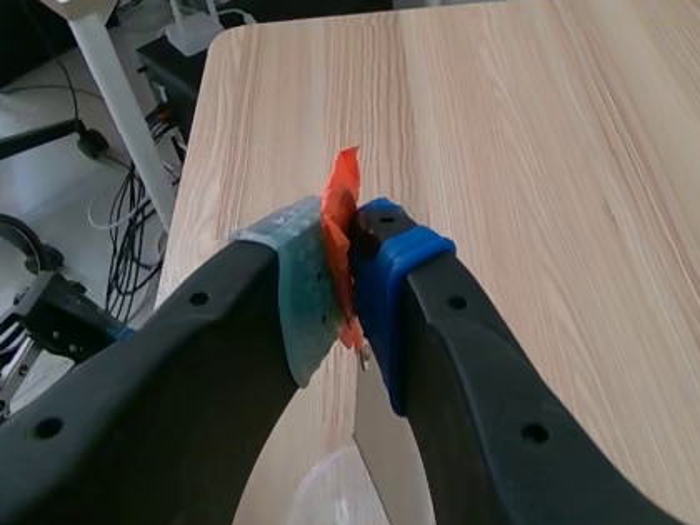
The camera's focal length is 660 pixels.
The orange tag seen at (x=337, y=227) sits 11.9cm from the camera.
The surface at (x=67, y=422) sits 6.9cm from the camera.
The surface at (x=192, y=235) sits 52.1cm from the camera.
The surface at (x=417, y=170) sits 53.5cm from the camera.
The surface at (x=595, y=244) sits 46.7cm from the camera.
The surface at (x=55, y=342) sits 36.7cm from the camera.
